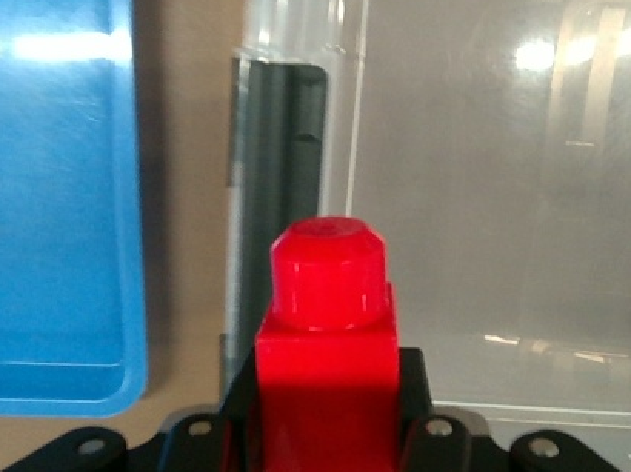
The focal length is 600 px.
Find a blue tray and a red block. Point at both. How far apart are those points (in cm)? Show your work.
Blue tray: pixel (8, 280), depth ≈ 42.2 cm
Red block: pixel (327, 339), depth ≈ 13.1 cm
Difference across the image ≈ 25.2 cm
Depth difference = 42.2 − 13.1 = 29.1 cm
Distance = √(difference across the image² + depth difference²) = √(25.2² + 29.1²) = 38.5 cm
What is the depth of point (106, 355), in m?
0.434
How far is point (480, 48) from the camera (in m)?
0.397
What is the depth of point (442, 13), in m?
0.392
